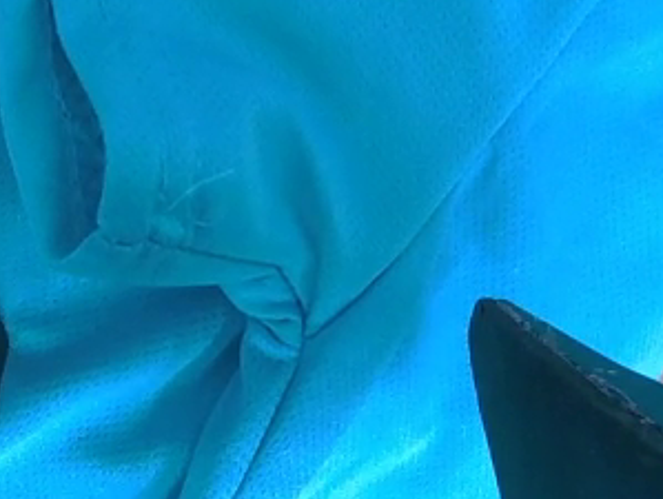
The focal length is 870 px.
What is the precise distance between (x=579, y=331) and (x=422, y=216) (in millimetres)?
50

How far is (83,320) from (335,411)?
0.05 metres

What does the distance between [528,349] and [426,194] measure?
45 millimetres

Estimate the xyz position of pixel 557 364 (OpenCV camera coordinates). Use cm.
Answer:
(2.9, 1.5, 11.6)

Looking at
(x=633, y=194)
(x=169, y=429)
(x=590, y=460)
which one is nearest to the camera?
(x=590, y=460)

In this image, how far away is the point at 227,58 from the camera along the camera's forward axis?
0.14m

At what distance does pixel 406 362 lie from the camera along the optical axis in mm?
173

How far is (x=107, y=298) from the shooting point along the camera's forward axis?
148 millimetres

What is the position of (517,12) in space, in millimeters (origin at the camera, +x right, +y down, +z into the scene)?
(33, -43, 161)

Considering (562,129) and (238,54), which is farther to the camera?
(562,129)

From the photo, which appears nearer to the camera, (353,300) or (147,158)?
(147,158)

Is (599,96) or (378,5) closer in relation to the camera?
(378,5)

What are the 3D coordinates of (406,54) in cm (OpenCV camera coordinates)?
(1.3, -3.5, 15.5)

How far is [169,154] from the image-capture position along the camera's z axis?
0.14 metres

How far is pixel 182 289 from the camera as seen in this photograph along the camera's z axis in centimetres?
15.3

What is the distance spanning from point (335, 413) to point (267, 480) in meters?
0.02

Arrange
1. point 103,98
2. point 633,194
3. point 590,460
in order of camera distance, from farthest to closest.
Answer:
1. point 633,194
2. point 103,98
3. point 590,460

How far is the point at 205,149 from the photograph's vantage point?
0.467ft

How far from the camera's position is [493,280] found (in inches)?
7.01

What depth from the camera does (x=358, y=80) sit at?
15.2cm

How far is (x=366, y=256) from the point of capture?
161mm

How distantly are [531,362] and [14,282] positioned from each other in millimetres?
82

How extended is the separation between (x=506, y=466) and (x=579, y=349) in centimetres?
2.5
